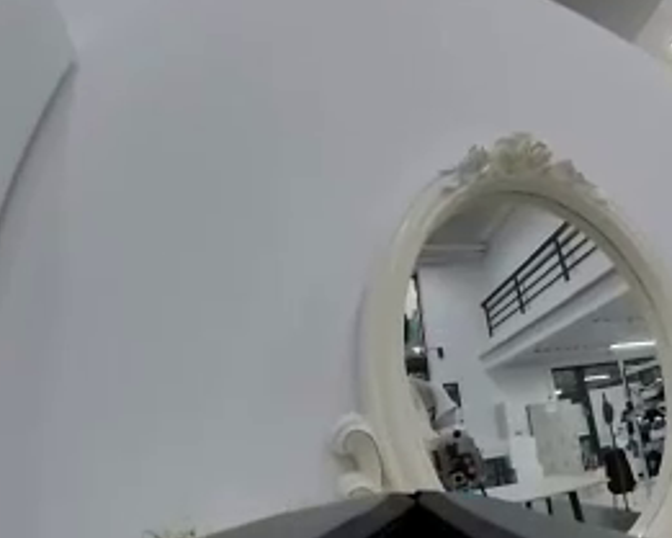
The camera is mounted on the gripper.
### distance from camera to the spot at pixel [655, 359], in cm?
Around 50.5 cm.

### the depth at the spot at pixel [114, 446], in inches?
Around 16.7 in.

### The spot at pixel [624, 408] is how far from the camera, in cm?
Around 47.0 cm.

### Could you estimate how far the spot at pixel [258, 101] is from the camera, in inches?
Around 26.6 in.

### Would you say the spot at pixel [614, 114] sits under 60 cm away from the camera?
No.

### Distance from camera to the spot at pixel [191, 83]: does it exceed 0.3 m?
Yes.

